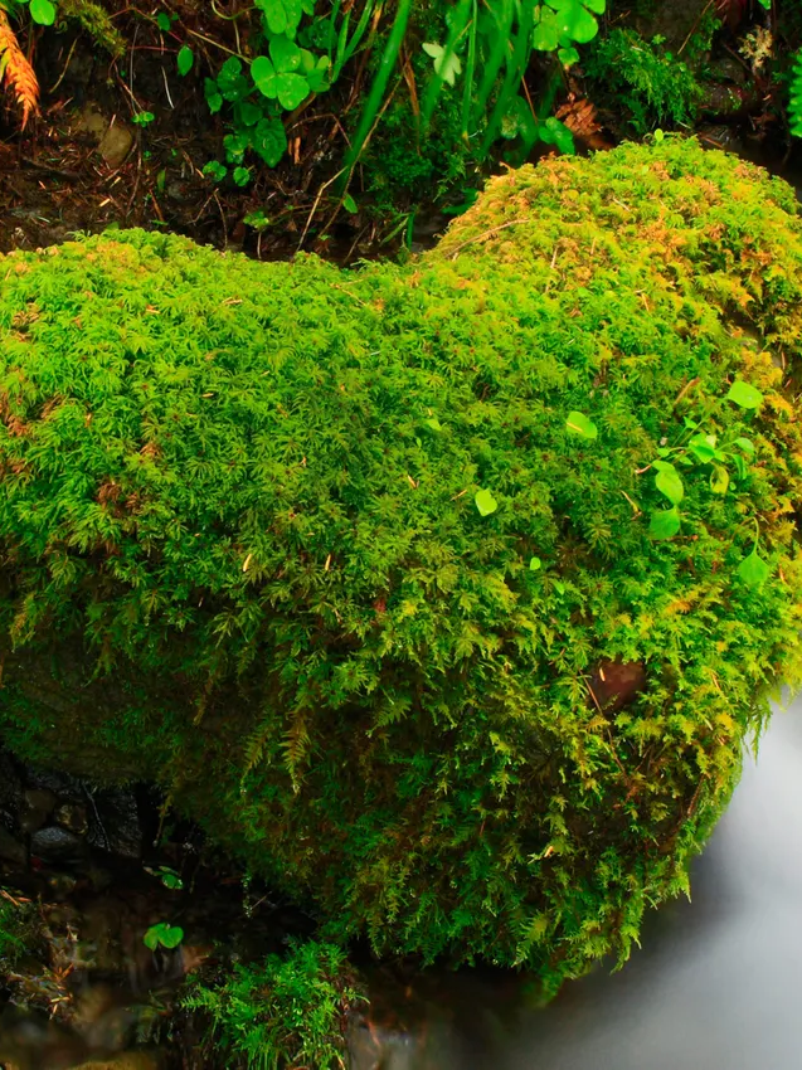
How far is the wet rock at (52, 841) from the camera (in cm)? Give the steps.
Edge pixels: (30, 843), (82, 843)
True span ≈ 12.6 cm
Apparent span = 82 - 30 = 52 px
Focal length ≈ 1030 px
Depth = focal length × true span / apparent span = 1030 × 12.6 / 52 = 249.6 cm
